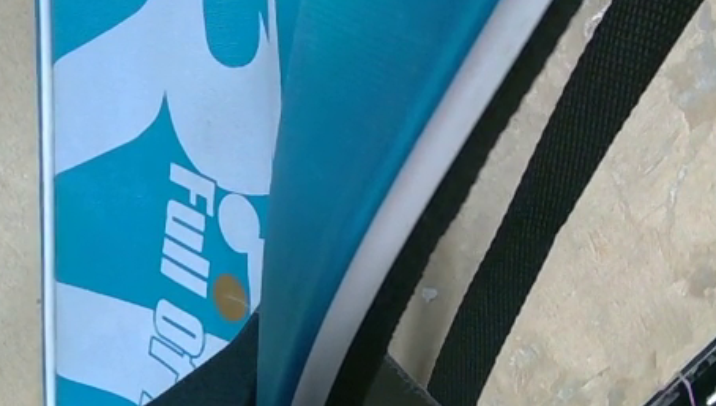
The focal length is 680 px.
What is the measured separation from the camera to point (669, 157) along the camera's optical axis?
24.3 centimetres

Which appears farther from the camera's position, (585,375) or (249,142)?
(585,375)

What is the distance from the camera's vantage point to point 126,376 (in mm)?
217

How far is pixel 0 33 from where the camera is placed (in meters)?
0.193

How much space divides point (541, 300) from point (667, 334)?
56 mm

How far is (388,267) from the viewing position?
0.067 metres

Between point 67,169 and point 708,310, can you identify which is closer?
point 67,169

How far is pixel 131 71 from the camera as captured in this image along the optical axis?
0.197 m

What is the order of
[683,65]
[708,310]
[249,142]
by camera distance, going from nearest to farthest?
[249,142] → [683,65] → [708,310]

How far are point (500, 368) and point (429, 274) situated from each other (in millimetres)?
46

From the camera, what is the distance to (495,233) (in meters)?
0.242

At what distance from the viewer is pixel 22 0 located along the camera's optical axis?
0.192 metres

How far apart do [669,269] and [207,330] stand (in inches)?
6.65

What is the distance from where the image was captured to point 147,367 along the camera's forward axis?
0.215 metres

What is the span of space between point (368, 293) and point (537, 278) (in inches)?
7.33

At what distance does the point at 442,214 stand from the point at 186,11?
0.151 m

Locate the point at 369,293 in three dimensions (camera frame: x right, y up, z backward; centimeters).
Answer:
(0.1, -0.9, -6.8)

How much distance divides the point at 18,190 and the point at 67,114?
0.091 ft

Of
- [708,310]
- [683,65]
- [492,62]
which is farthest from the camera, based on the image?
[708,310]

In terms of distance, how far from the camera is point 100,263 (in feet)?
0.686

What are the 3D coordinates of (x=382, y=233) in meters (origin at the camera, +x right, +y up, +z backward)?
(0.002, -0.003, -0.066)

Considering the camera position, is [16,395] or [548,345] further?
[548,345]

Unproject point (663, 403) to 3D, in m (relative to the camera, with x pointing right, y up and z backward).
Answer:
(0.119, -0.078, -0.264)
